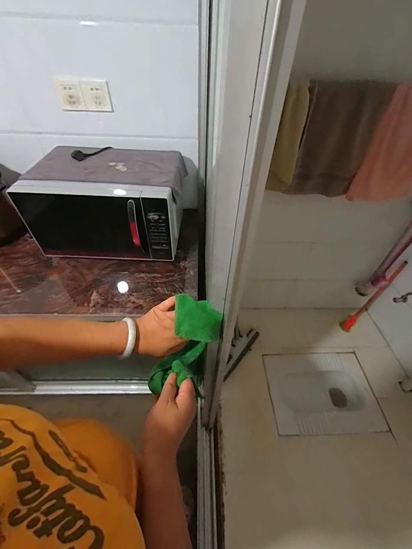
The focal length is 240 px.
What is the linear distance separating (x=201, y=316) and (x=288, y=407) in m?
1.235

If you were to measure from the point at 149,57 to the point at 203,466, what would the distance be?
1522 mm

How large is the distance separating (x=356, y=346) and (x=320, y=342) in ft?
0.847

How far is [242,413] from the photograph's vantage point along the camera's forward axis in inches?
51.23

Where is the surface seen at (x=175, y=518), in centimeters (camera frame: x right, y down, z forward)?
(-3.5, 28.4, 28.3)

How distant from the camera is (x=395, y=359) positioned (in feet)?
4.694

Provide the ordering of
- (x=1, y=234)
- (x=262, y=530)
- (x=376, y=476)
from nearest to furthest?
(x=1, y=234)
(x=262, y=530)
(x=376, y=476)

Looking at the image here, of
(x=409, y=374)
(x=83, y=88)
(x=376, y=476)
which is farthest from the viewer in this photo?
(x=409, y=374)

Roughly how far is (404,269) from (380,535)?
1.258 meters

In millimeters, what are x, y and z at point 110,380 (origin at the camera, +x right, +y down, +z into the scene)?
(-505, 559, 1284)

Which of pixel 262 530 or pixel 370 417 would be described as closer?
pixel 262 530

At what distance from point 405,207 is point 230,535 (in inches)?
65.11

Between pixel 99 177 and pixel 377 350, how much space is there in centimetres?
174.7

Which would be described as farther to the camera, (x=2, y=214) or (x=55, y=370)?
(x=55, y=370)

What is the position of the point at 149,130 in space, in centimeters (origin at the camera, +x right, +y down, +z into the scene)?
(-20.3, -52.2, 88.4)

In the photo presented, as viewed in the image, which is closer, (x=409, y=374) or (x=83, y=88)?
(x=83, y=88)

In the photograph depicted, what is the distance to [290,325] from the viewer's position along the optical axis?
159.0 cm

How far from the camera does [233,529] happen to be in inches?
42.34

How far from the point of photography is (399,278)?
55.35 inches

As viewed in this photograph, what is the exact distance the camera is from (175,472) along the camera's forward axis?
12.16 inches

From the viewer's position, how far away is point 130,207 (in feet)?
2.245

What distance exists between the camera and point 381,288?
1479mm

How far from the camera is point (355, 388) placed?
4.661ft
